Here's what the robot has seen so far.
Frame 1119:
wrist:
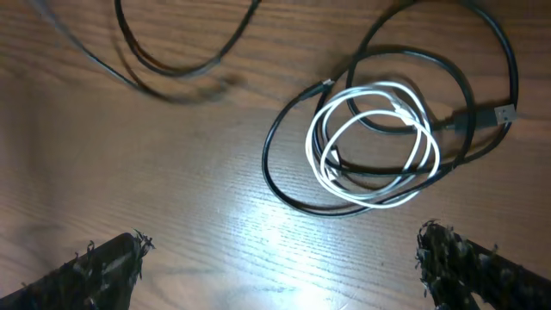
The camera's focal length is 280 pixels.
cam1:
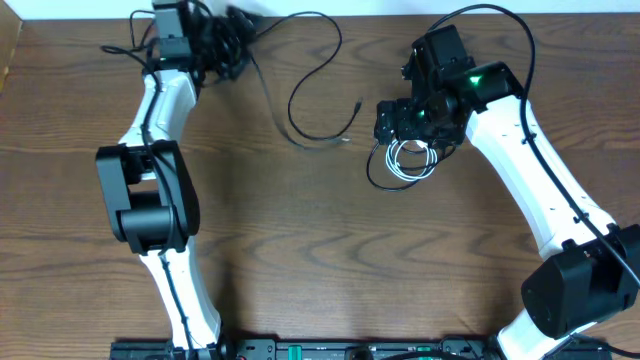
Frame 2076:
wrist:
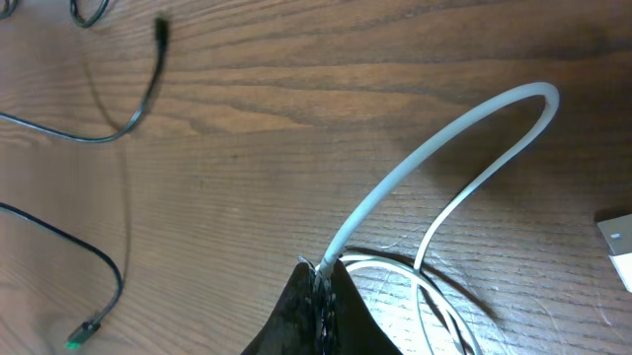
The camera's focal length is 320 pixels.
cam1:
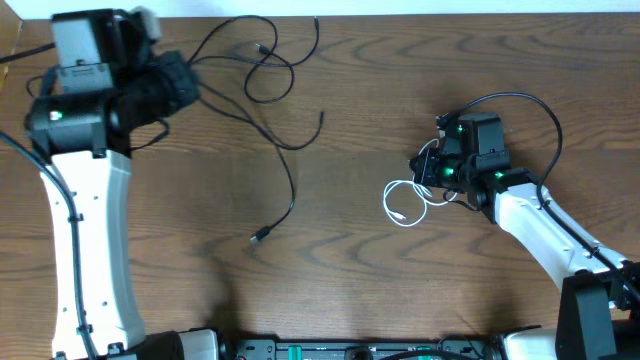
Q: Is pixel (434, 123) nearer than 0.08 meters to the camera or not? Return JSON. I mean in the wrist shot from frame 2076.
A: {"estimate": false}
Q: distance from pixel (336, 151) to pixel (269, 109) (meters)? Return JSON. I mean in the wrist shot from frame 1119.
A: {"estimate_m": 0.072}
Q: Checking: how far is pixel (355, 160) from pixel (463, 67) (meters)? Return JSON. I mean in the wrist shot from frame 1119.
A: {"estimate_m": 0.110}
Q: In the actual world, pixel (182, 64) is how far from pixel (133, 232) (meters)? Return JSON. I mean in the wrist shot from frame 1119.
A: {"estimate_m": 0.204}
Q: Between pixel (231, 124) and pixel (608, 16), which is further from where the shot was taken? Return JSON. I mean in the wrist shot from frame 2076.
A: {"estimate": "pixel (231, 124)"}
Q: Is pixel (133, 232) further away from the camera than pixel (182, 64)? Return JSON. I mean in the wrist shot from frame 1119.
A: {"estimate": true}
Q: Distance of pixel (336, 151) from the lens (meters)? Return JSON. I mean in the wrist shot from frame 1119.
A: {"estimate_m": 0.250}
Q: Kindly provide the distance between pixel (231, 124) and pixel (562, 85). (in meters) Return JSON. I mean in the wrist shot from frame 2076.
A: {"estimate_m": 0.181}
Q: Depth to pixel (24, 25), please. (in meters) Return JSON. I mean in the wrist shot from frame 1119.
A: {"estimate_m": 0.310}
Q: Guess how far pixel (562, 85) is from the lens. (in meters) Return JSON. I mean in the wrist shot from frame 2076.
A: {"estimate_m": 0.127}
